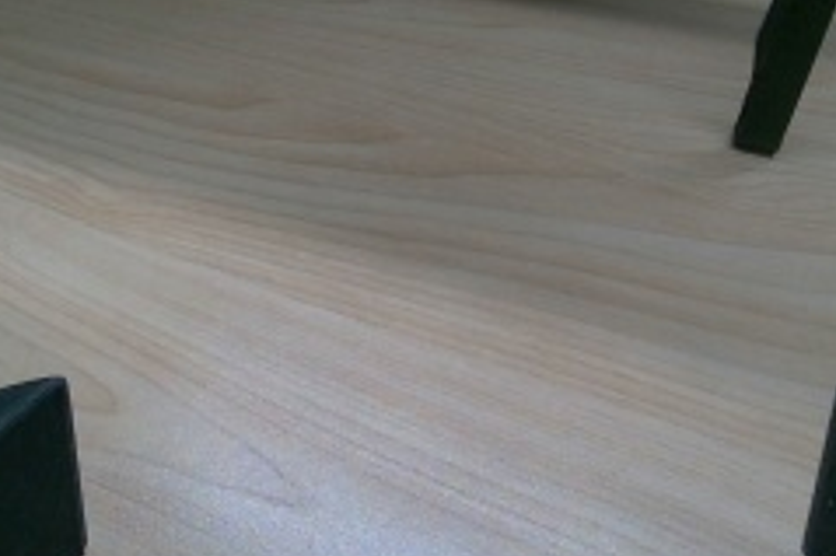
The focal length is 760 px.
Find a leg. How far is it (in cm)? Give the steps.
Pixel: (802, 26)
Edge pixels: (764, 26), (816, 46)
Size in the image = sqrt((816 - 764)^2 + (46 - 26)^2) = 56 px
Physical size: about 1.6 cm
Depth = focal length * physical size / size in the image = 760 * 1.6 / 56 = 21.7 cm
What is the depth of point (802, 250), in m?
0.21
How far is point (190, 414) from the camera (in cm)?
17.3
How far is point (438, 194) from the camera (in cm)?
23.5
